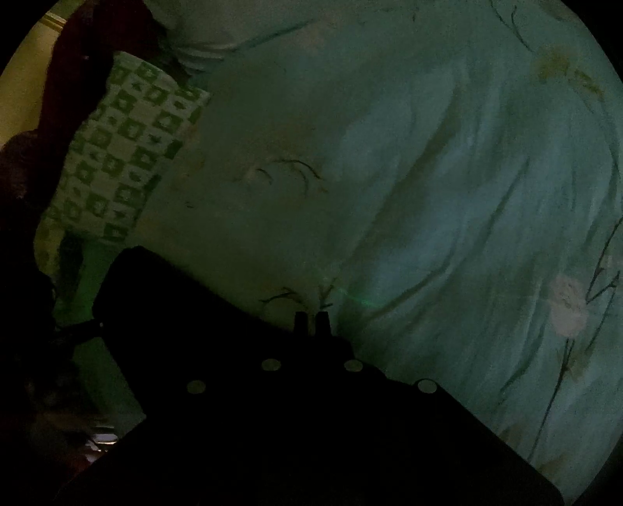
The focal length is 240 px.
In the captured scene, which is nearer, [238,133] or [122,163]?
[238,133]

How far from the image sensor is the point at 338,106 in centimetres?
16.2

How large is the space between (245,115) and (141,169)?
0.665ft

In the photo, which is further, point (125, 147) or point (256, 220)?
point (125, 147)

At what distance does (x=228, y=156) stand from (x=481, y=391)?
0.262 m

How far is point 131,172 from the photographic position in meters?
0.271

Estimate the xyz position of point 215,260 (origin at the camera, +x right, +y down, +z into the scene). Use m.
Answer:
(-0.077, 0.002, 0.184)

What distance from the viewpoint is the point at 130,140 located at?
0.821 feet

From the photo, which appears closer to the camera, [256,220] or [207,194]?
[256,220]

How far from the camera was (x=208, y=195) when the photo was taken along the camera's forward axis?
212 mm

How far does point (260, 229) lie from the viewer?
0.171 metres

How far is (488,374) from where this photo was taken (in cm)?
7.8

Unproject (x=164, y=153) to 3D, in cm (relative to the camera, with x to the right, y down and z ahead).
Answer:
(-22.0, -15.7, 28.7)

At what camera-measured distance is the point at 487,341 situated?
0.269 feet

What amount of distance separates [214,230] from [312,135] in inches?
4.44

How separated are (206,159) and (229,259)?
0.435ft

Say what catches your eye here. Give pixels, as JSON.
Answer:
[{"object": "wrinkled sheet", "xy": [428, 195]}, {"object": "pants", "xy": [187, 308]}]

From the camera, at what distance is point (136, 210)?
0.987 feet
